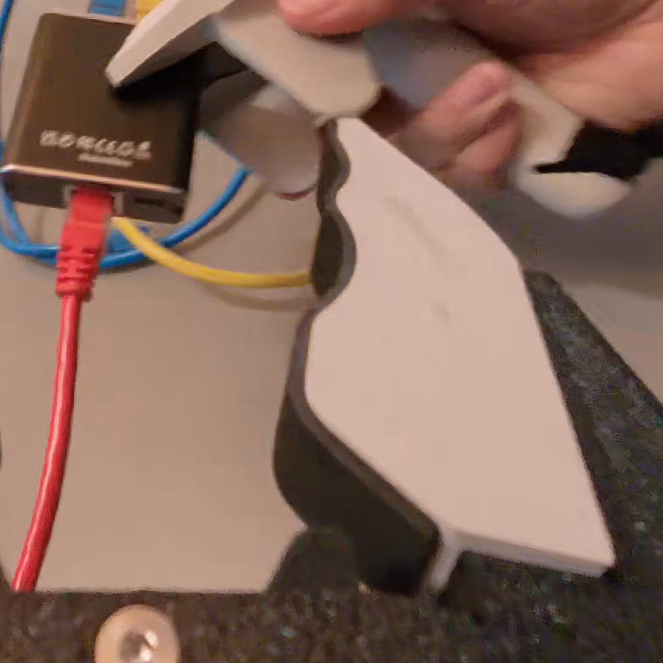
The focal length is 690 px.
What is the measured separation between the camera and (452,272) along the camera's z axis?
0.10m

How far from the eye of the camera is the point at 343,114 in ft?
0.60

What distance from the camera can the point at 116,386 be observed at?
11.97 inches

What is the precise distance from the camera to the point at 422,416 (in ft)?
0.26

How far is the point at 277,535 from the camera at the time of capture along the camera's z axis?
26.7cm

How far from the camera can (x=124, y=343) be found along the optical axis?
312 mm

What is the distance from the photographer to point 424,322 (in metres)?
0.09

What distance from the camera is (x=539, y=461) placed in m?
0.08
